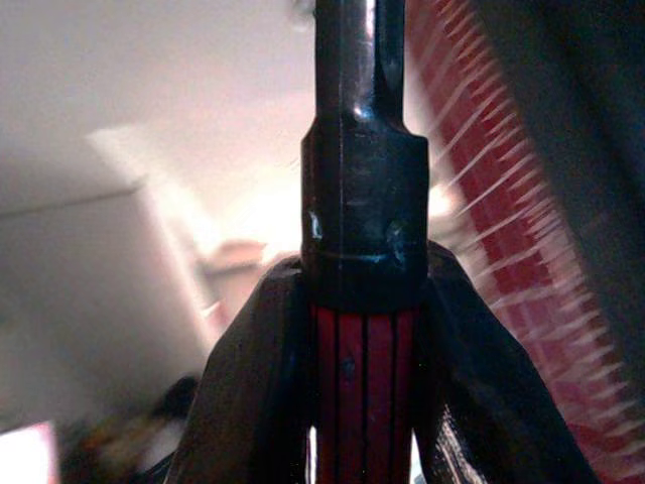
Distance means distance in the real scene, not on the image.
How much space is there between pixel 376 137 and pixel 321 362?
0.129ft

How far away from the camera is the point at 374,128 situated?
2.50 inches

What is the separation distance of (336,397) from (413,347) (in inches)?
0.64

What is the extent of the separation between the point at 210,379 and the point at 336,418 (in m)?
0.025

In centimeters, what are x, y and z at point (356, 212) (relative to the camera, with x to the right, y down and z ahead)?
(0.5, -0.4, 6.5)

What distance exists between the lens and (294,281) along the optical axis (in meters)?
0.069

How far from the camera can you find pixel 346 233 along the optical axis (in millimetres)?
66

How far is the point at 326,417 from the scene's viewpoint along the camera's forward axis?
7.4 centimetres

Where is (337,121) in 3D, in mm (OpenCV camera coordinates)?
(2, -19, 65)

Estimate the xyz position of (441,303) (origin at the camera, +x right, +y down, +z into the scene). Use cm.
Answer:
(1.9, 1.0, 6.7)

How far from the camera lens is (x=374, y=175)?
0.064 metres

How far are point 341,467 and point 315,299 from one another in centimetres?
3.2

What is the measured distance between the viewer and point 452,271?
72 millimetres

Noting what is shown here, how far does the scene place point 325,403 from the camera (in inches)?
2.87

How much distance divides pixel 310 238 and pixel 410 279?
0.059 ft

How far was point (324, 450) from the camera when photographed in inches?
3.00

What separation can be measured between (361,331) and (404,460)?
28 mm

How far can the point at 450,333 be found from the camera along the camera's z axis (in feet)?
0.204
